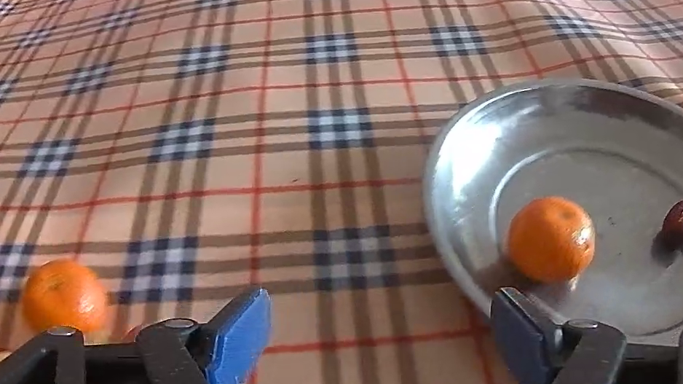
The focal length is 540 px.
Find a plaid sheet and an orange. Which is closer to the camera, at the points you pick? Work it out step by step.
Plaid sheet: pixel (196, 135), depth ≈ 32.7 cm
Orange: pixel (553, 233), depth ≈ 23.9 cm
Depths: 23.9 < 32.7
Closer to the camera: orange
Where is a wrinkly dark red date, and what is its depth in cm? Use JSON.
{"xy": [682, 226], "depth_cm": 26.4}
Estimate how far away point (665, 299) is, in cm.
24.7
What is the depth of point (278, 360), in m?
0.217
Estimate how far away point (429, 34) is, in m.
0.422
